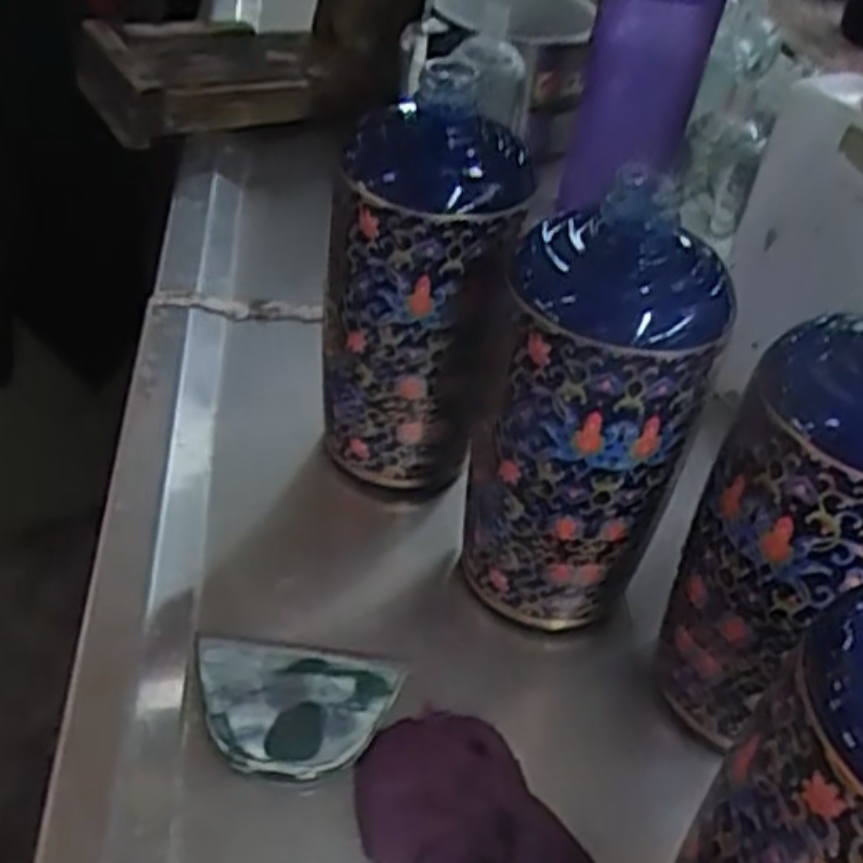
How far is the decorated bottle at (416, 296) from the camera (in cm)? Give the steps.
Endpoints: (454, 111), (356, 478)
True size ≈ 16.8 cm
Size in the image = sqrt((454 - 356)^2 + (478 - 111)^2) = 380 px
Focal length ≈ 1020 px
Distance from the camera = focal length * true size / size in the image = 1020 * 16.8 / 380 = 45.1 cm
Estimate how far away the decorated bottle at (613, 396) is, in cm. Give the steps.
Endpoints: (651, 171), (548, 630)
True size ≈ 18.3 cm
Size in the image = sqrt((651 - 548)^2 + (630 - 171)^2) = 470 px
Distance from the camera = focal length * true size / size in the image = 1020 * 18.3 / 470 = 39.7 cm
